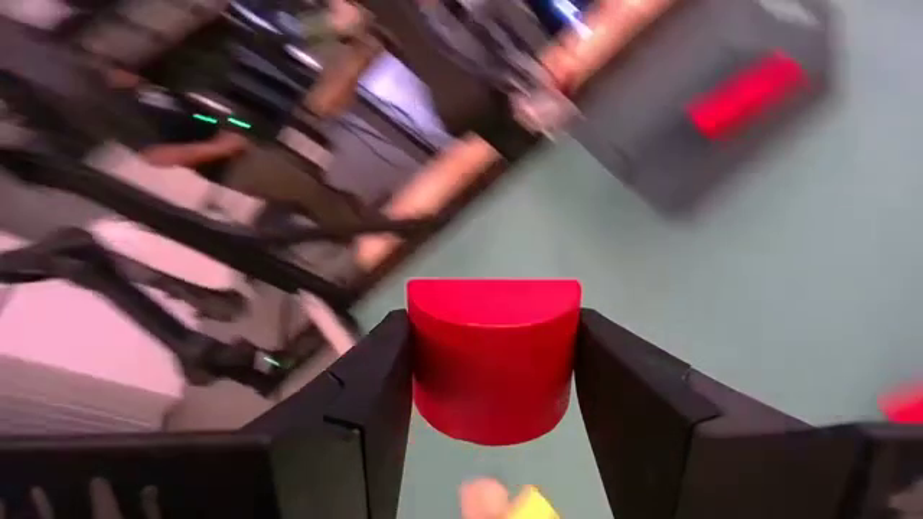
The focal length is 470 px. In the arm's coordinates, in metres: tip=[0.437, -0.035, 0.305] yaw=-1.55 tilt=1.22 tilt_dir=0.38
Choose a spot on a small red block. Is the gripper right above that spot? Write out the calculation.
Small red block: pixel (493, 361)
Going straight down, the gripper lands at: (504, 337)
Offset right in the picture ≈ 0.010 m (measured parallel to the ground, though from here the point appears left of the landing spot)
Offset up in the picture ≈ -0.016 m
Picture right, in the arm's axes = (cos(yaw), sin(yaw)) = (cos(-1.55), sin(-1.55)) = (0.021, -1.000)
Picture up, in the arm's axes = (-sin(yaw), cos(yaw)) = (1.000, 0.021)
Move = offset right × picture right + offset up × picture up = 0.010 × (0.021, -1.000) + (-0.016) × (1.000, 0.021) = (-0.016, -0.010) m
Goal = tip + move = (0.437, -0.035) + (-0.016, -0.010) = (0.421, -0.045) m
Length of the move = √((-0.016)² + (-0.010)²) = 0.019 m
Lined up (within 0.02 m)? 0.019 < 0.02, so yes
